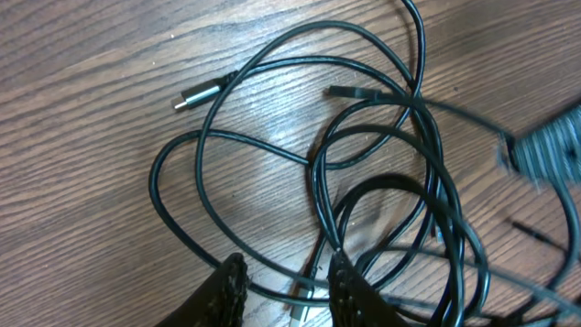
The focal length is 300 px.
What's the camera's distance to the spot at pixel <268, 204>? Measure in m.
0.197m.
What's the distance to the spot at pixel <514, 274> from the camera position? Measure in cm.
24.0cm.
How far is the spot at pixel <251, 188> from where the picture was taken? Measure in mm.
194mm.
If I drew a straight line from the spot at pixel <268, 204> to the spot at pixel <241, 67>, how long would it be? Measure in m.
0.089m.
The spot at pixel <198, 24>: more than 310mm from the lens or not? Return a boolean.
False
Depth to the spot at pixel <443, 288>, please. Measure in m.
0.229m.
